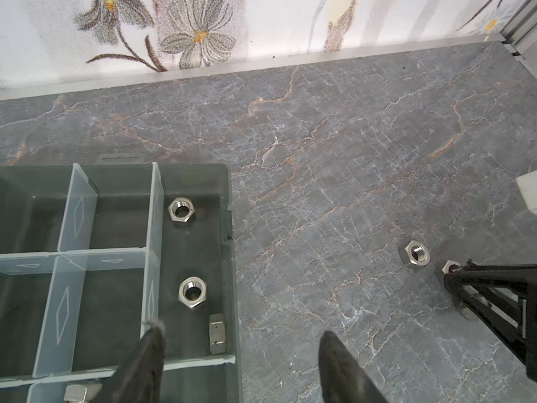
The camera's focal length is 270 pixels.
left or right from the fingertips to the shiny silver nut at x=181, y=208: left
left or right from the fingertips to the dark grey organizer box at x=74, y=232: left
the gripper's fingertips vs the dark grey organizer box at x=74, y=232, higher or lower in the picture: lower
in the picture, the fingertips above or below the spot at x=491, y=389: above
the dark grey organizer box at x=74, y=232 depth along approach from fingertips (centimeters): 12
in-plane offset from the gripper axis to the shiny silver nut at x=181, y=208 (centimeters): 6 left / 5 down
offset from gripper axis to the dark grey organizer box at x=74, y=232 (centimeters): 13 left / 4 down
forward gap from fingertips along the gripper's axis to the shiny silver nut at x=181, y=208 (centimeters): 17
